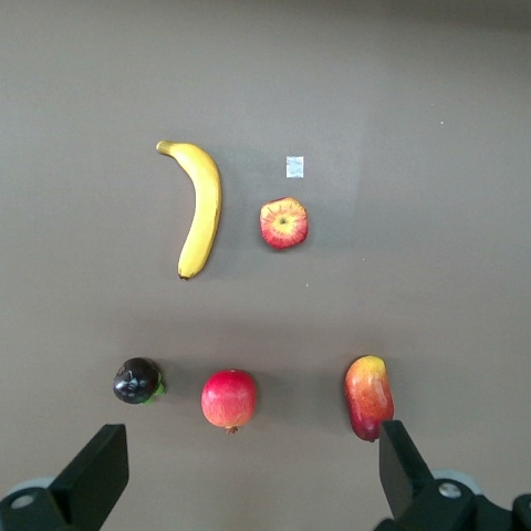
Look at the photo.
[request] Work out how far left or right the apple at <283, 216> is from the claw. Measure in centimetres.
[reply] Right: 1 cm.
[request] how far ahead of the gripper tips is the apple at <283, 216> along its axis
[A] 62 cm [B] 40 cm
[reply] B
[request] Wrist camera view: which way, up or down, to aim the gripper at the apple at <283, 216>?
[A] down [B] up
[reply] B
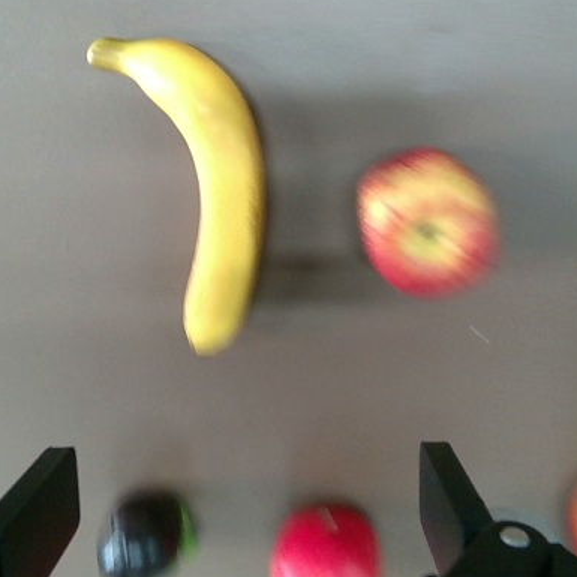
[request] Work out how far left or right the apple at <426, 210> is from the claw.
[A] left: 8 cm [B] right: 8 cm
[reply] B
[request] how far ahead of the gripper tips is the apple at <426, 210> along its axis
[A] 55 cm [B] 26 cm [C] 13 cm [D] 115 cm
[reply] C
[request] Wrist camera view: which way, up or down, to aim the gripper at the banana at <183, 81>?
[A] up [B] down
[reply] A
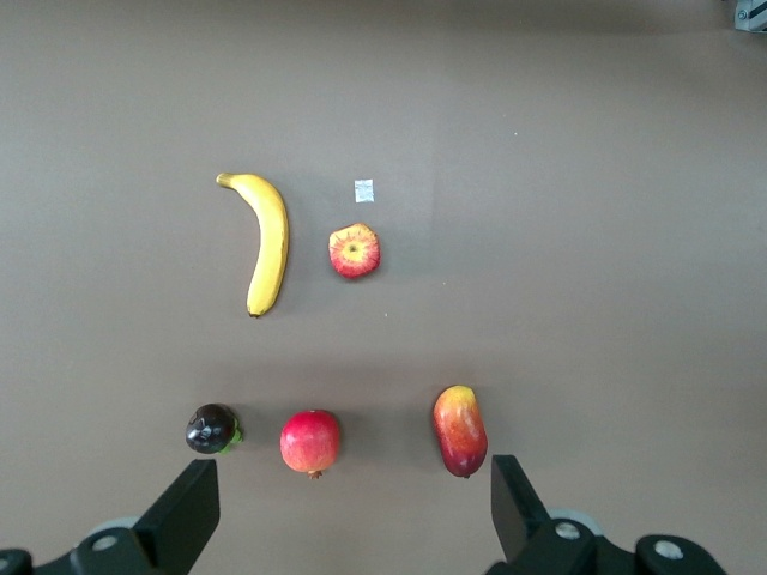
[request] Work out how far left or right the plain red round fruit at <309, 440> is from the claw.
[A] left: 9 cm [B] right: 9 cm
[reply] A
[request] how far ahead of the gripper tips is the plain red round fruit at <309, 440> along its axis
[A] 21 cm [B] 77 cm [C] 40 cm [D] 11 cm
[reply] C
